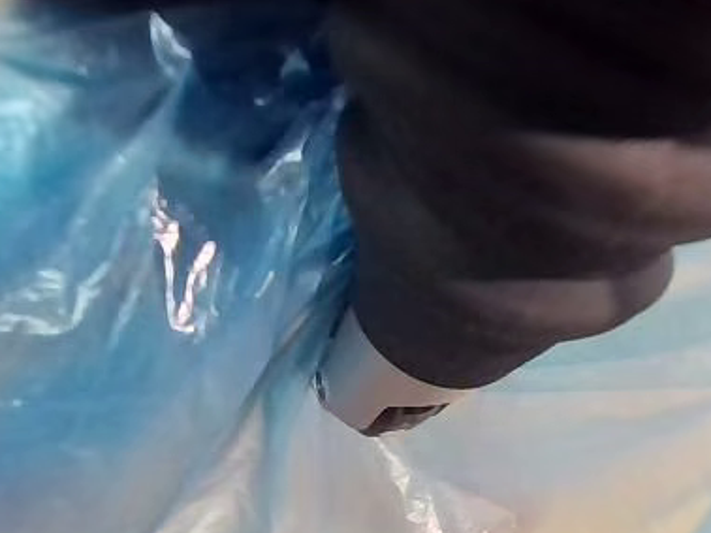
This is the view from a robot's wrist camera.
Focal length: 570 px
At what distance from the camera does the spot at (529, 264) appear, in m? about 0.070 m
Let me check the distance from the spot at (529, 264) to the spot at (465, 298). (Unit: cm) about 1.0 cm
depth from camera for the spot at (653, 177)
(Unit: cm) about 5.7 cm
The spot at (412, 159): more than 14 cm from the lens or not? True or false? false
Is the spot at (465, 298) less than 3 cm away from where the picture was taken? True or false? false
